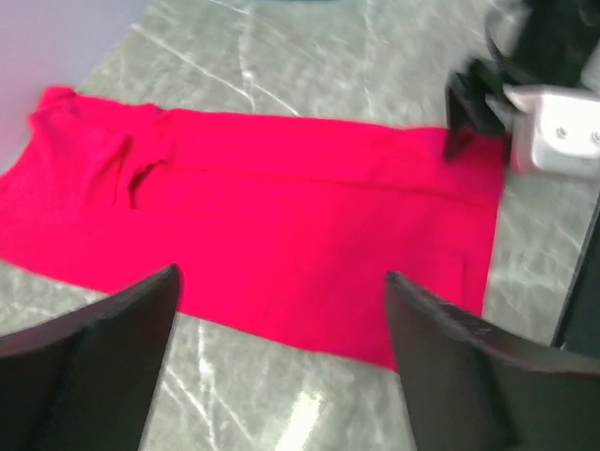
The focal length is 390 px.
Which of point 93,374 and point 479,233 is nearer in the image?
point 93,374

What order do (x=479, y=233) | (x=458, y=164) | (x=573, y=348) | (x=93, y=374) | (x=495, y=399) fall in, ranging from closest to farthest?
1. (x=495, y=399)
2. (x=93, y=374)
3. (x=573, y=348)
4. (x=479, y=233)
5. (x=458, y=164)

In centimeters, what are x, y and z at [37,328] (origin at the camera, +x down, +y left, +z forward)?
(2.4, 6.1, 8.7)

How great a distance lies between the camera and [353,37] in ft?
1.699

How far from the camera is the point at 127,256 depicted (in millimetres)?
436

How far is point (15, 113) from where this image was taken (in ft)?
1.799

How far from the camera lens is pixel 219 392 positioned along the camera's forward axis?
355 mm

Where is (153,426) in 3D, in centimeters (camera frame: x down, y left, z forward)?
(18.9, 13.7, 35.4)

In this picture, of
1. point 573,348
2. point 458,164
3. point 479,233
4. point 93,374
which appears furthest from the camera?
point 458,164

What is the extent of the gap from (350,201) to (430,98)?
16.1 cm

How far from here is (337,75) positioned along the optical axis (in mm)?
495

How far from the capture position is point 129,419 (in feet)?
0.350

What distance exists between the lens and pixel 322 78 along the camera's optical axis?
49.8cm

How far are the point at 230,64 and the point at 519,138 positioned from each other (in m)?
0.422

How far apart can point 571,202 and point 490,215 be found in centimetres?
7.5

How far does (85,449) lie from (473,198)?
0.377 metres

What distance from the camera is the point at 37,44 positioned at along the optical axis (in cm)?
54.3

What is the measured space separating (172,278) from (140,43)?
604 millimetres

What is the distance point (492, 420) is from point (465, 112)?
312 millimetres

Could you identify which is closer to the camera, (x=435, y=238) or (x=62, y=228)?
(x=435, y=238)

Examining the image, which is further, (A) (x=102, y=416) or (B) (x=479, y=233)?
(B) (x=479, y=233)

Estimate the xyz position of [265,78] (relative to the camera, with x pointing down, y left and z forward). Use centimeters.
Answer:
(-19.8, 4.7, 52.1)

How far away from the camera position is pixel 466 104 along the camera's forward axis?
0.987ft
